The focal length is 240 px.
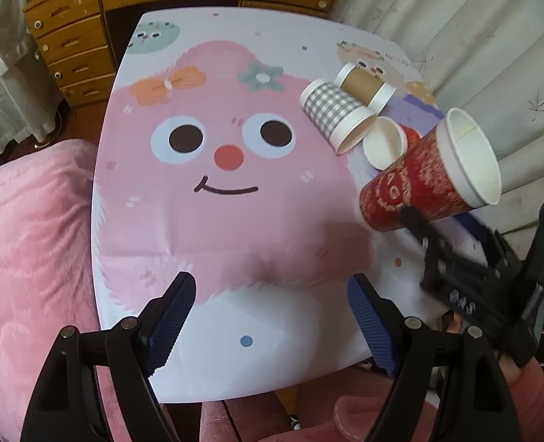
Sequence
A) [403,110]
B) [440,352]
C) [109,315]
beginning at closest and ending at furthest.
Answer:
[440,352]
[109,315]
[403,110]

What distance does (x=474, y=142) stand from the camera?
0.552 feet

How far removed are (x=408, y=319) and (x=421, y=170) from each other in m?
0.159

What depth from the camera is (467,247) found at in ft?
1.196

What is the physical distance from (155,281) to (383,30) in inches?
39.30

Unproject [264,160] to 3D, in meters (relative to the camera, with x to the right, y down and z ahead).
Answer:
(-0.010, -0.080, 0.305)

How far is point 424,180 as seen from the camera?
0.181 m

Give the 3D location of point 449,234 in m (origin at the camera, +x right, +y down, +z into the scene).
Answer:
(0.339, 0.030, 0.359)

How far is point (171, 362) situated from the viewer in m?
0.213

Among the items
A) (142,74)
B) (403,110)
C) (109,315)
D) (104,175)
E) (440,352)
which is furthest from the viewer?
(403,110)

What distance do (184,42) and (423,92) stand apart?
616mm

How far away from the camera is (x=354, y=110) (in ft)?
0.910

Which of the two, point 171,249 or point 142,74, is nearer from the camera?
point 171,249

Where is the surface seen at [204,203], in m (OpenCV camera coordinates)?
(-0.080, -0.021, 0.271)

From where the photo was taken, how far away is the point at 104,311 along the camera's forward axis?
0.208 m

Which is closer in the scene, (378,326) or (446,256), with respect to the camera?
(378,326)

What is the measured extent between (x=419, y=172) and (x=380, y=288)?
178 millimetres

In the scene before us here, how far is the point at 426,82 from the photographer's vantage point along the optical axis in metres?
0.530

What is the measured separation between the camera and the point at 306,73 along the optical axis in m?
0.381

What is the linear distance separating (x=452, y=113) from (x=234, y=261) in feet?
0.893

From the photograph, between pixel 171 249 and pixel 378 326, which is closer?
pixel 378 326

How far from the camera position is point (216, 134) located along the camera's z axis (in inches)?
11.79

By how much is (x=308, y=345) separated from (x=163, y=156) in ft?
0.970
